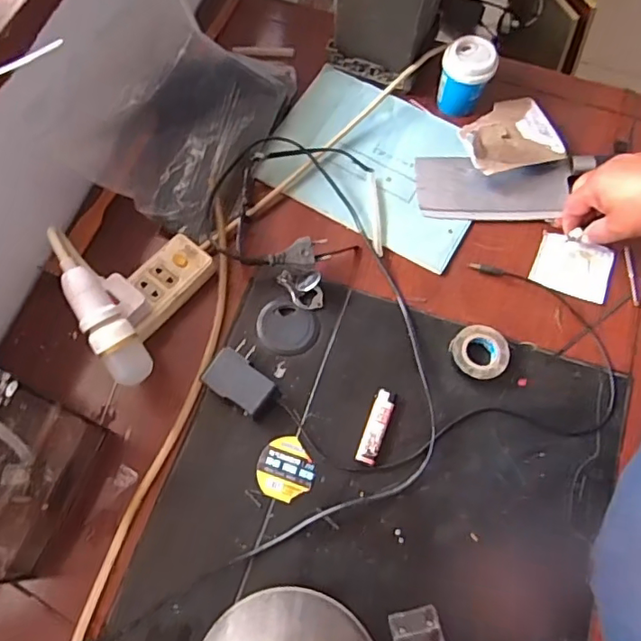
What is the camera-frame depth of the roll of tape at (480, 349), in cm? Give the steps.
Opposite edges: (449, 351), (510, 351)
True size across the view ≈ 6.3 cm
Size in pixels = 510 − 449 = 61 px
Focal length ≈ 550 px
Distance = focal length × true size ÷ size in pixels = 550 × 6.3 ÷ 61 = 56.8 cm
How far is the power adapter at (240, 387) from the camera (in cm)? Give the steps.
Opposite edges: (211, 361), (272, 404)
True size across the view ≈ 7.5 cm
Size in pixels = √((272 − 211)² + (404 − 361)²) = 75 px
Distance = focal length × true size ÷ size in pixels = 550 × 7.5 ÷ 75 = 55.0 cm
